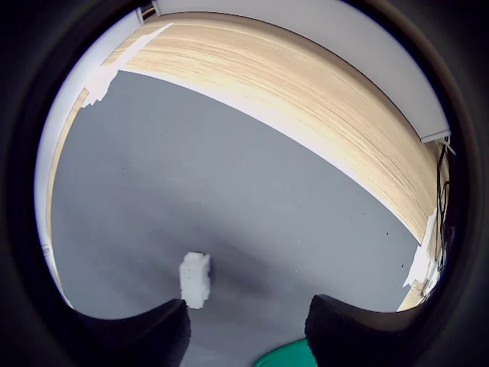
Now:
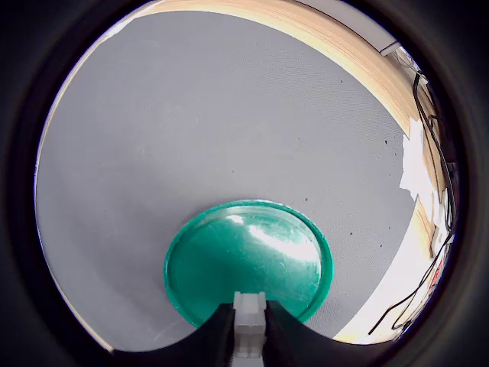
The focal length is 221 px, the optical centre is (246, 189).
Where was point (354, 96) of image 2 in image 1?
[392, 242]
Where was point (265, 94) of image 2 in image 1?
[329, 277]
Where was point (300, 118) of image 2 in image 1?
[349, 287]
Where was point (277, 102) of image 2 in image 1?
[337, 281]
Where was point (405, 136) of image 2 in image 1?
[418, 246]
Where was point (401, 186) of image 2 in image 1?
[404, 285]
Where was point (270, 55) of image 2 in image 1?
[338, 228]
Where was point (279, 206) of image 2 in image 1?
hidden
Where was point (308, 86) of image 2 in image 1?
[361, 256]
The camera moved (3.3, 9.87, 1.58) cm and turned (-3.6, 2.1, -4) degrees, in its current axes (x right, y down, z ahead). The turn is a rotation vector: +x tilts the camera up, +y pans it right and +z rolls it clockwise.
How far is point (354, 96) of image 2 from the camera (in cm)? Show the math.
Same point in image 1: (392, 242)
Lens distortion: too large to triangulate
Estimated depth ≈ 10.5 cm
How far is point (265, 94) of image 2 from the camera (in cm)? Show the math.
Same point in image 1: (329, 277)
Lens distortion: too large to triangulate
Estimated depth ≈ 10.1 cm
